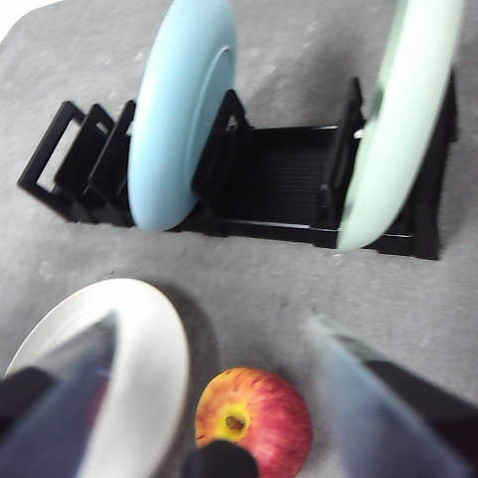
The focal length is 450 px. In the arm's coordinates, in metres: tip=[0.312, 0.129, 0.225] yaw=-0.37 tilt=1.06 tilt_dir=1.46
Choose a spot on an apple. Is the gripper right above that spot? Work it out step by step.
Apple: pixel (261, 419)
Where the gripper would land: (345, 458)
Offset right in the picture ~ -0.034 m
Offset up in the picture ~ 0.011 m
Picture right, in the arm's axes = (cos(yaw), sin(yaw)) = (cos(-0.37), sin(-0.37)) = (0.932, -0.362)
Picture up, in the arm's axes = (-sin(yaw), cos(yaw)) = (0.362, 0.932)
Move = offset right * picture right + offset up * picture up = -0.034 * (0.932, -0.362) + 0.011 * (0.362, 0.932) = (-0.028, 0.023) m
New position = tip + move = (0.312, 0.129) + (-0.028, 0.023) = (0.284, 0.152) m
Distance to move = sqrt((-0.028)**2 + 0.023**2) = 0.036 m
Lined up (within 0.02 m)? 0.036 >= 0.02, so no
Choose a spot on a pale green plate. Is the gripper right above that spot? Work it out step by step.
Pale green plate: pixel (396, 119)
Where the gripper would land: (345, 458)
Offset right in the picture ~ 0.071 m
Offset up in the picture ~ 0.110 m
Picture right, in the arm's axes = (cos(yaw), sin(yaw)) = (cos(-0.37), sin(-0.37)) = (0.932, -0.362)
Picture up, in the arm's axes = (-sin(yaw), cos(yaw)) = (0.362, 0.932)
Move = offset right * picture right + offset up * picture up = 0.071 * (0.932, -0.362) + 0.110 * (0.362, 0.932) = (0.106, 0.077) m
New position = tip + move = (0.312, 0.129) + (0.106, 0.077) = (0.418, 0.206) m
Distance to move = sqrt(0.106**2 + 0.077**2) = 0.131 m
Lined up (within 0.02 m)? 0.131 >= 0.02, so no
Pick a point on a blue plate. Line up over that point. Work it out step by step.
Blue plate: pixel (182, 110)
Where the gripper would land: (345, 458)
Offset right in the picture ~ -0.046 m
Offset up in the picture ~ 0.182 m
Picture right, in the arm's axes = (cos(yaw), sin(yaw)) = (cos(-0.37), sin(-0.37)) = (0.932, -0.362)
Picture up, in the arm's axes = (-sin(yaw), cos(yaw)) = (0.362, 0.932)
Move = offset right * picture right + offset up * picture up = -0.046 * (0.932, -0.362) + 0.182 * (0.362, 0.932) = (0.023, 0.186) m
New position = tip + move = (0.312, 0.129) + (0.023, 0.186) = (0.335, 0.315) m
Distance to move = sqrt(0.023**2 + 0.186**2) = 0.187 m
Lined up to begin with (within 0.02 m)? 0.187 >= 0.02, so no
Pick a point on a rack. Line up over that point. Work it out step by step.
Rack: pixel (275, 189)
Where the gripper would land: (345, 458)
Offset right in the picture ~ -0.024 m
Offset up in the picture ~ 0.225 m
Picture right, in the arm's axes = (cos(yaw), sin(yaw)) = (cos(-0.37), sin(-0.37)) = (0.932, -0.362)
Picture up, in the arm's axes = (-sin(yaw), cos(yaw)) = (0.362, 0.932)
Move = offset right * picture right + offset up * picture up = -0.024 * (0.932, -0.362) + 0.225 * (0.362, 0.932) = (0.059, 0.218) m
New position = tip + move = (0.312, 0.129) + (0.059, 0.218) = (0.371, 0.347) m
Distance to move = sqrt(0.059**2 + 0.218**2) = 0.226 m
Lined up to begin with (within 0.02 m)? 0.226 >= 0.02, so no
